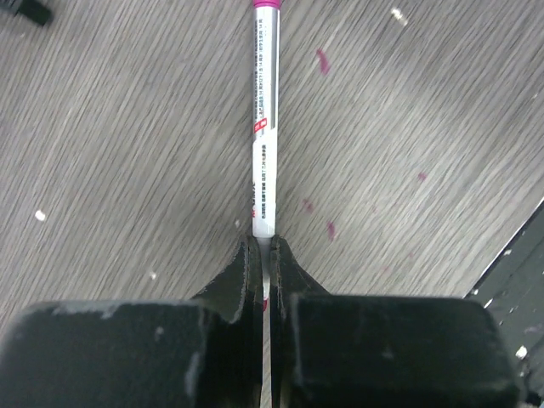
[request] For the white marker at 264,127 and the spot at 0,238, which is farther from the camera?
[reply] The spot at 0,238
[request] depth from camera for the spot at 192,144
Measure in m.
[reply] 0.150 m
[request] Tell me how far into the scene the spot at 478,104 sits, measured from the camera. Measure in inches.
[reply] 5.5 in
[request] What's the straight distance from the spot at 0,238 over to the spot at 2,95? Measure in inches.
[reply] 2.7 in
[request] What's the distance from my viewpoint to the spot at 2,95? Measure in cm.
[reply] 15.3 cm
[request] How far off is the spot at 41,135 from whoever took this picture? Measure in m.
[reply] 0.154 m
